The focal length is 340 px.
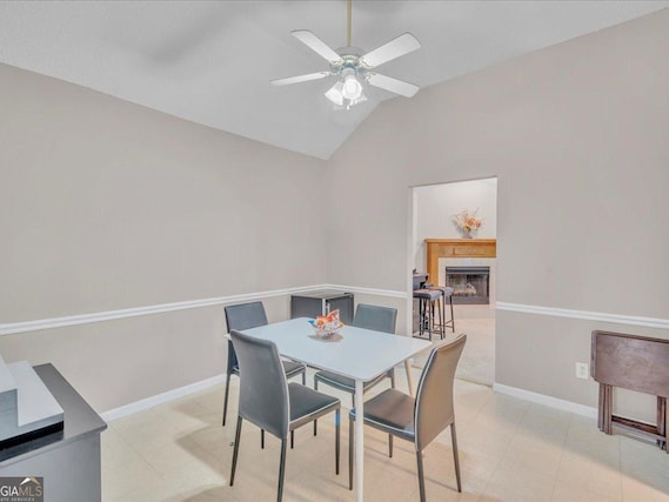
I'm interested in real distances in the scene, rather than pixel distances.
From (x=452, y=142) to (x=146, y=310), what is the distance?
3.20m

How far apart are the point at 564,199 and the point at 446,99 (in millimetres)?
1483

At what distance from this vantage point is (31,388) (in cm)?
130

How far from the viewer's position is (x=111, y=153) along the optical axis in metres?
2.74

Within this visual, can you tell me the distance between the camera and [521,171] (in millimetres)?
2990

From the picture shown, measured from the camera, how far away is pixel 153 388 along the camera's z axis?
9.70ft

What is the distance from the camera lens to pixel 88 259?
8.64 ft

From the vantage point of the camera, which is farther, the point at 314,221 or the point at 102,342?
the point at 314,221

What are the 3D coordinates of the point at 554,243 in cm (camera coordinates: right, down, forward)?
(184, -6, 281)

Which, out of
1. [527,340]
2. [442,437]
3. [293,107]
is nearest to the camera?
[442,437]

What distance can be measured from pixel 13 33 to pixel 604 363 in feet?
14.8

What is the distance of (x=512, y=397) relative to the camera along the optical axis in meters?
3.02

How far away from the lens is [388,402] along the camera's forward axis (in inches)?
78.9

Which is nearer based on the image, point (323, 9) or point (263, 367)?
point (263, 367)

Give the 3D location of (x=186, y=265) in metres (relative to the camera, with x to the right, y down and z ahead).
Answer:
(-1.35, 0.13, 3.18)

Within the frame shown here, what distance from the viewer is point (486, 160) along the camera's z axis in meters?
3.19

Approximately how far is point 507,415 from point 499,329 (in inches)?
29.0

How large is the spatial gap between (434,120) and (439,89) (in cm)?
29

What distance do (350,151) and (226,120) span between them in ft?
5.08

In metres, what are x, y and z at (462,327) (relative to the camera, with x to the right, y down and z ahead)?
(2.11, 1.26, 5.60)

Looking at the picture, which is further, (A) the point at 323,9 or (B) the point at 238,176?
(B) the point at 238,176

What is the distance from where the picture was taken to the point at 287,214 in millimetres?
4077

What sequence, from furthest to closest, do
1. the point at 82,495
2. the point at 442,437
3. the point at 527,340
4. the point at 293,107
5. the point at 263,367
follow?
1. the point at 293,107
2. the point at 527,340
3. the point at 442,437
4. the point at 263,367
5. the point at 82,495
